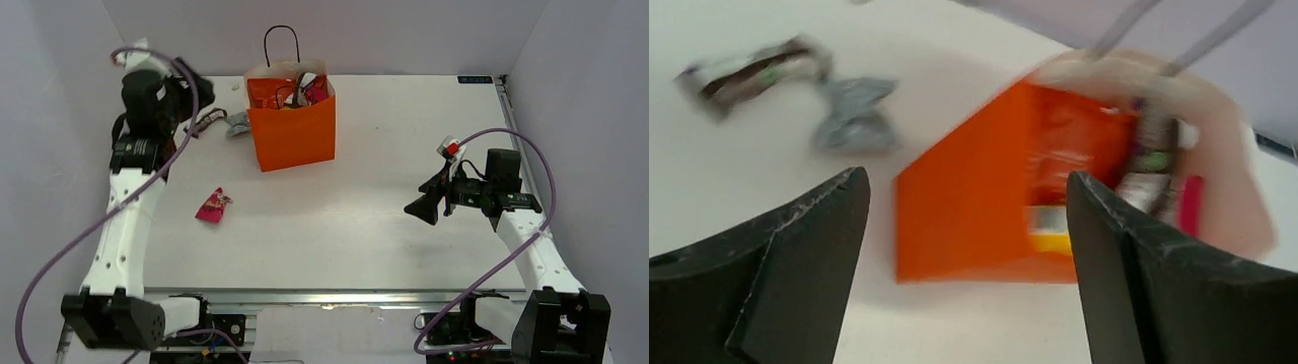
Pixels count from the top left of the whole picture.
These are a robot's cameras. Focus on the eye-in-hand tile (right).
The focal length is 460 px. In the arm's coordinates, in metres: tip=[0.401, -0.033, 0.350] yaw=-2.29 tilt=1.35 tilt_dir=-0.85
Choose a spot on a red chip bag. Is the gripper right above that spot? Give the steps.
Red chip bag: at (1068, 147)
Spot straight below the gripper: (797, 280)
Error right in the image ≈ 0.139 m
Error up in the image ≈ 0.079 m
Image right, in the arm's axes = (cos(yaw), sin(yaw)) = (cos(-2.29), sin(-2.29)) = (-0.659, -0.752)
Image up, in the arm's axes = (-sin(yaw), cos(yaw)) = (0.752, -0.659)
Move = error right × image right + error up × image up = 0.139 × (-0.659, -0.752) + 0.079 × (0.752, -0.659) = (-0.032, -0.157) m
New position = tip + move = (0.401, -0.033) + (-0.032, -0.157) = (0.369, -0.190) m
Length of the move = √((-0.032)² + (-0.157)²) = 0.160 m
Lined up (within 0.02 m)? 0.160 ≥ 0.02, so no
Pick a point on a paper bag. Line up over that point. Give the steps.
Paper bag: at (968, 217)
Spot straight below the gripper: (797, 280)
Error right in the image ≈ 0.086 m
Error up in the image ≈ 0.033 m
Image right, in the arm's axes = (cos(yaw), sin(yaw)) = (cos(-2.29), sin(-2.29)) = (-0.659, -0.752)
Image up, in the arm's axes = (-sin(yaw), cos(yaw)) = (0.752, -0.659)
Move = error right × image right + error up × image up = 0.086 × (-0.659, -0.752) + 0.033 × (0.752, -0.659) = (-0.032, -0.086) m
New position = tip + move = (0.401, -0.033) + (-0.032, -0.086) = (0.369, -0.119) m
Length of the move = √((-0.032)² + (-0.086)²) = 0.092 m
Lined up already (within 0.02 m)? 0.092 ≥ 0.02, so no
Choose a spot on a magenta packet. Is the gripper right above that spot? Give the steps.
Magenta packet: at (1189, 200)
Spot straight below the gripper: (797, 280)
Error right in the image ≈ 0.252 m
Error up in the image ≈ 0.053 m
Image right, in the arm's axes = (cos(yaw), sin(yaw)) = (cos(-2.29), sin(-2.29)) = (-0.659, -0.752)
Image up, in the arm's axes = (-sin(yaw), cos(yaw)) = (0.752, -0.659)
Move = error right × image right + error up × image up = 0.252 × (-0.659, -0.752) + 0.053 × (0.752, -0.659) = (-0.126, -0.224) m
New position = tip + move = (0.401, -0.033) + (-0.126, -0.224) = (0.275, -0.257) m
Length of the move = √((-0.126)² + (-0.224)²) = 0.257 m
Lined up (within 0.02 m)? 0.257 ≥ 0.02, so no
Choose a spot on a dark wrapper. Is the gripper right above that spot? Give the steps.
Dark wrapper: at (1150, 153)
Spot straight below the gripper: (797, 280)
Error right in the image ≈ 0.200 m
Error up in the image ≈ 0.080 m
Image right, in the arm's axes = (cos(yaw), sin(yaw)) = (cos(-2.29), sin(-2.29)) = (-0.659, -0.752)
Image up, in the arm's axes = (-sin(yaw), cos(yaw)) = (0.752, -0.659)
Move = error right × image right + error up × image up = 0.200 × (-0.659, -0.752) + 0.080 × (0.752, -0.659) = (-0.072, -0.203) m
New position = tip + move = (0.401, -0.033) + (-0.072, -0.203) = (0.329, -0.236) m
Length of the move = √((-0.072)² + (-0.203)²) = 0.215 m
Lined up (within 0.02 m)? 0.215 ≥ 0.02, so no
